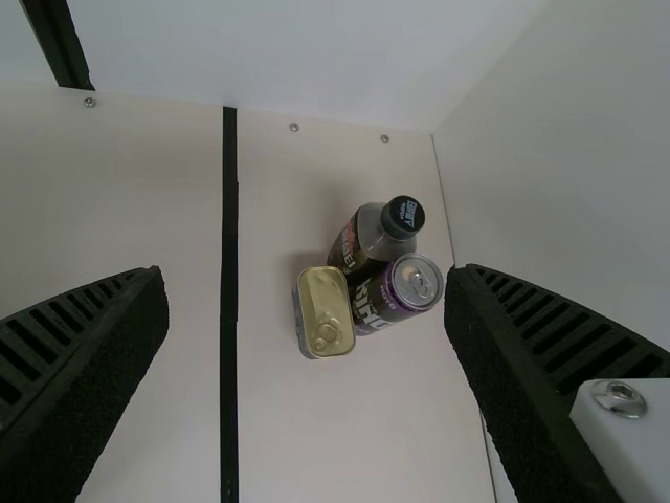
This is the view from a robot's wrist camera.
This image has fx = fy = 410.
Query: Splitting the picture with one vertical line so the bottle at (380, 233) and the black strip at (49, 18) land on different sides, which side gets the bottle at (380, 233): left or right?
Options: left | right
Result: right
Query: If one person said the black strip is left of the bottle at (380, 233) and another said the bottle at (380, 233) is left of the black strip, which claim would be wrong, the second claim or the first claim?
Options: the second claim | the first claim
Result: the second claim
